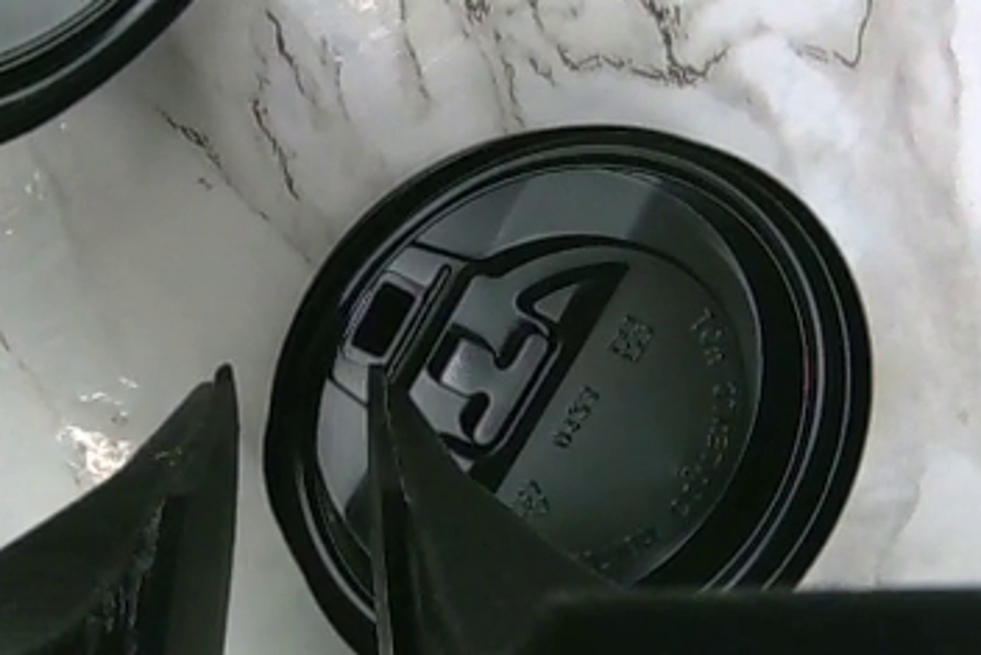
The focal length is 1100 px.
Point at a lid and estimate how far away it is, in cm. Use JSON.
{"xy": [611, 313], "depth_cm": 18.1}
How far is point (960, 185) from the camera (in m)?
0.189
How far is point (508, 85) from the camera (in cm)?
17.9
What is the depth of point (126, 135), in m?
0.175
